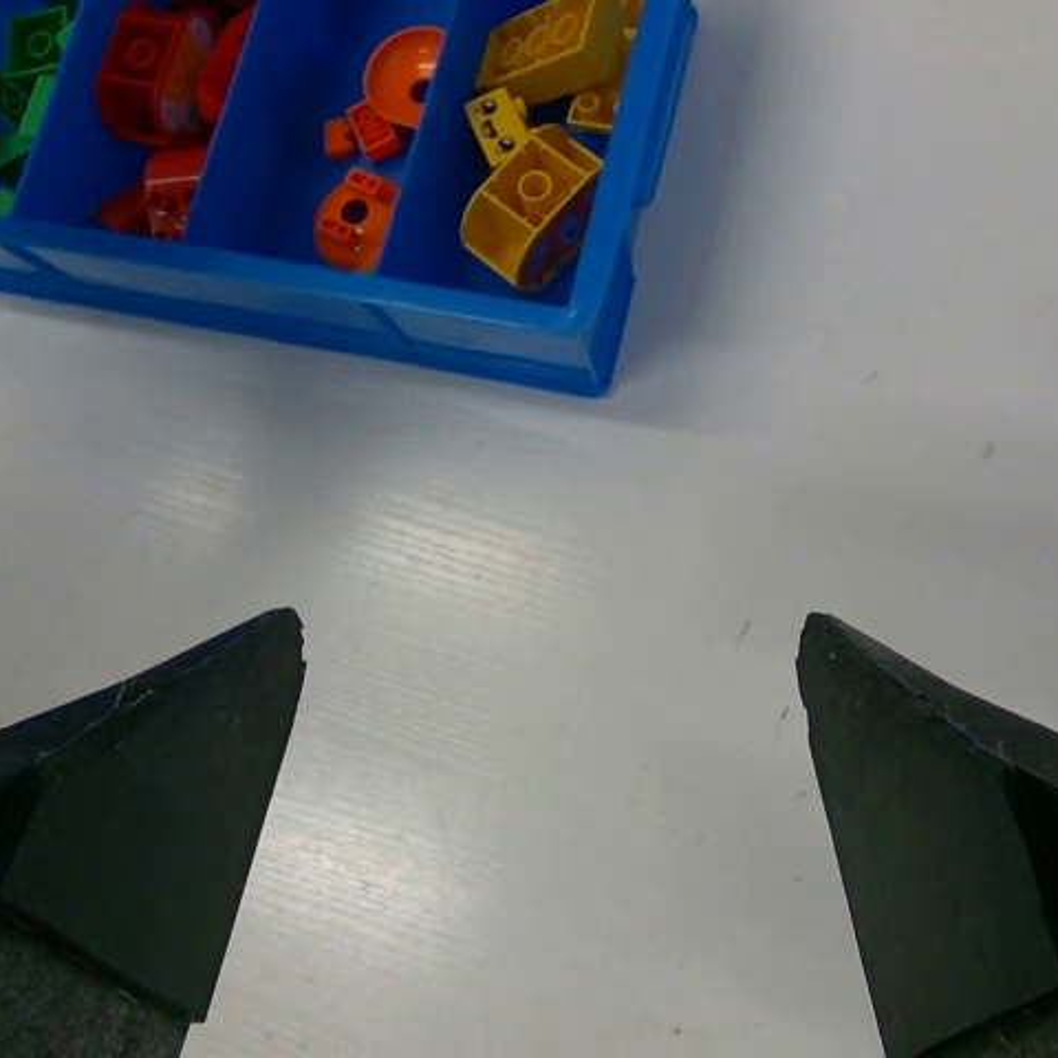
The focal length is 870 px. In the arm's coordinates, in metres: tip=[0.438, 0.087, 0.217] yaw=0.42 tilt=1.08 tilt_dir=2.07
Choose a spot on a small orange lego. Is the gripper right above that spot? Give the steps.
Small orange lego: at (375, 137)
Going straight down, the gripper lands at: (646, 669)
Error right in the picture ≈ -0.116 m
Error up in the picture ≈ 0.236 m
Picture right, in the arm's axes = (cos(yaw), sin(yaw)) = (cos(0.42), sin(0.42)) = (0.913, 0.408)
Picture up, in the arm's axes = (-sin(yaw), cos(yaw)) = (-0.408, 0.913)
Move = error right · picture right + error up · picture up = -0.116 · (0.913, 0.408) + 0.236 · (-0.408, 0.913) = (-0.202, 0.168) m
Goal = tip + move = (0.438, 0.087) + (-0.202, 0.168) = (0.236, 0.255) m
Length of the move = √((-0.202)² + 0.168²) = 0.263 m
Lined up (within 0.02 m)? 0.263 ≥ 0.02, so no
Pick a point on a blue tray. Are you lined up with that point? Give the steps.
Blue tray: at (243, 274)
Going straight down, the gripper lands at: (646, 669)
Error right in the picture ≈ -0.133 m
Error up in the picture ≈ 0.136 m
Picture right, in the arm's axes = (cos(yaw), sin(yaw)) = (cos(0.42), sin(0.42)) = (0.913, 0.408)
Picture up, in the arm's axes = (-sin(yaw), cos(yaw)) = (-0.408, 0.913)
Move = error right · picture right + error up · picture up = -0.133 · (0.913, 0.408) + 0.136 · (-0.408, 0.913) = (-0.177, 0.070) m
Goal = tip + move = (0.438, 0.087) + (-0.177, 0.070) = (0.261, 0.157) m
Length of the move = √((-0.177)² + 0.070²) = 0.190 m
Lined up (within 0.02 m)? 0.190 ≥ 0.02, so no
